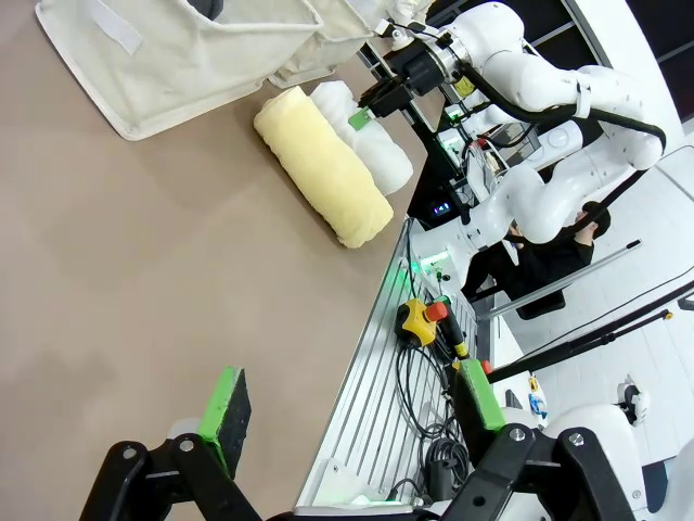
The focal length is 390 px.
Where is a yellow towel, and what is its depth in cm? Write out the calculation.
Location: (333, 179)
Edge pixels: (271, 100), (375, 233)
Span in the image = sqrt((375 - 271)**2 + (233 - 100)**2) = 169 px
Actual span ~ 20.8 cm
Depth = focal length * actual span / span in the image = 390 * 20.8 / 169 = 48.0 cm
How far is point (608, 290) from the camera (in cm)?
237.0
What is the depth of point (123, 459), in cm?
8.7
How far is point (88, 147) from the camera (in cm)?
27.1
